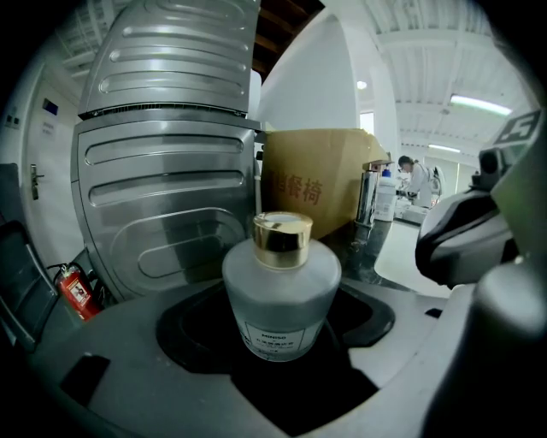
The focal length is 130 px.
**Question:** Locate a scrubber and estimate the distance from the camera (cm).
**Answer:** I can't see the scrubber here.

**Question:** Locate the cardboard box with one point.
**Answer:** (x=316, y=184)

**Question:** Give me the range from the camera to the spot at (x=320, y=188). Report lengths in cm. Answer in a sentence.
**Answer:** The camera is 43.4 centimetres from the spot at (x=320, y=188).

